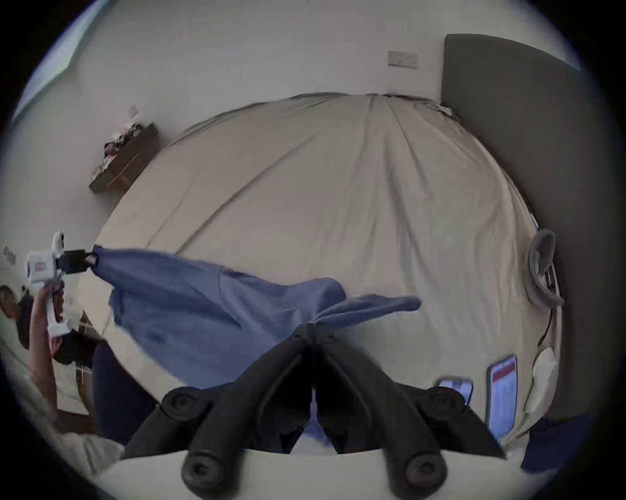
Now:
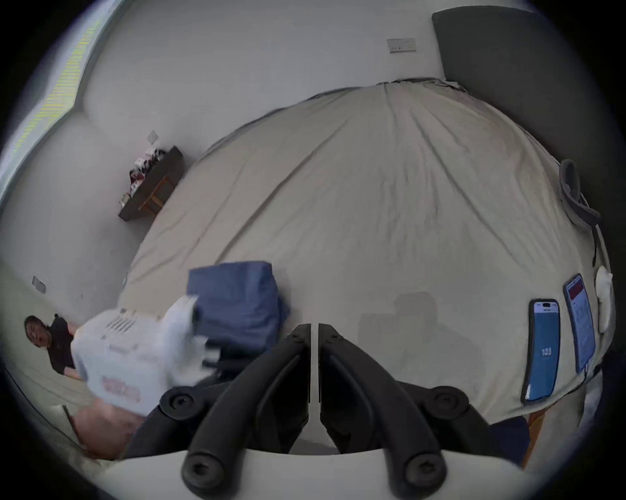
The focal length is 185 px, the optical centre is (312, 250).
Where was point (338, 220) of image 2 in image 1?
[265, 260]
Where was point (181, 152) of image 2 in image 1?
[157, 130]
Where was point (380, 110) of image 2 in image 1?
[354, 127]
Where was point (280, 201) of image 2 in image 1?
[221, 222]
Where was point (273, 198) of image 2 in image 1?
[216, 217]
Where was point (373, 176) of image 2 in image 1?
[313, 213]
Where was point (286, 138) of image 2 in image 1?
[250, 143]
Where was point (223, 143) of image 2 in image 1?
[197, 130]
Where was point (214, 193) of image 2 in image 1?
[171, 192]
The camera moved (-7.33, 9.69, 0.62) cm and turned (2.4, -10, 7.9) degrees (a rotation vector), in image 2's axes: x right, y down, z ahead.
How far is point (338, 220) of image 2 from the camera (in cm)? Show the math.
Match in image 1: (265, 260)
Lens distortion: small
Without the rotation = (265, 260) rotated by (-2.4, 10, -7.9) degrees = (300, 271)
Disparity in y = 271 - 220 = 51 px
Pixels from centre = 271 - 250 = 21 px
Depth = (focal length × move down - pixels from centre × move ahead) / disparity = (185 × 9.69 - 21 × 0.62) / 51 = (1792.65 - 13.02) / 51 = 1779.63 / 51 = 34.9 cm
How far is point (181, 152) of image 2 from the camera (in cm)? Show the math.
Match in image 1: (157, 130)
Lens distortion: too large to triangulate
Depth ≈ 137.3 cm
